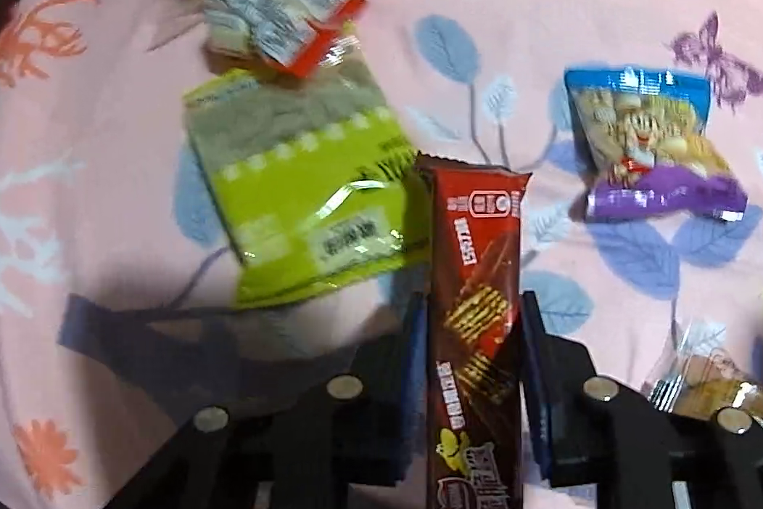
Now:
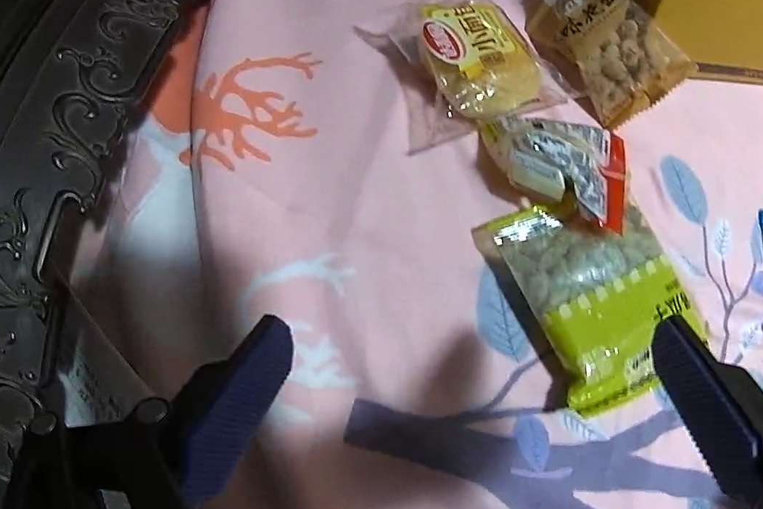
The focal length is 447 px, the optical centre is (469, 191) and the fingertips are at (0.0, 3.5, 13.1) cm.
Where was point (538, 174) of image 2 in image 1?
[223, 27]
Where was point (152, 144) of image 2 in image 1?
out of view
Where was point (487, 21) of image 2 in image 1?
out of view
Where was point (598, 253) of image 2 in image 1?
[291, 108]
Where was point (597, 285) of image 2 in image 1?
[279, 143]
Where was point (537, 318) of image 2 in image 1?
[210, 186]
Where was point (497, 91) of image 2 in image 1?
out of view
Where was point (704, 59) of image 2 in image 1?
out of view
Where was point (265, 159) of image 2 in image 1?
[43, 77]
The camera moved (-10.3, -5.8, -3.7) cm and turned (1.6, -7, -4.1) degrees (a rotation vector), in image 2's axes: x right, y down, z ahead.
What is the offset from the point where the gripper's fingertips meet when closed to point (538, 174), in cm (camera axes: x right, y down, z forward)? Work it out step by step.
In image 1: (223, 27)
Lens distortion: too large to triangulate
Depth ≈ 19.6 cm
Right of the camera = (x - centre x) · depth / focal length = (538 - 469) · 19.6 / 447 = 3.0 cm
Down from the camera = (y - centre y) · depth / focal length = (174 - 191) · 19.6 / 447 = -0.7 cm
Offset = (right, down, depth) - fingertips = (3.0, -0.7, 19.6) - (0.0, 3.5, 13.1) = (3.0, -4.2, 6.5) cm
Between the fingers? no
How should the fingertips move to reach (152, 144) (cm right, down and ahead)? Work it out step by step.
In image 1: out of view, so can't triangulate
Depth ≈ 22.1 cm
Right of the camera ≈ -19.3 cm
Down from the camera ≈ -2.9 cm
Offset = (right, down, depth) - fingertips = (-19.3, -2.9, 22.1) - (0.0, 3.5, 13.1) = (-19.3, -6.4, 9.0) cm
Between the fingers? no
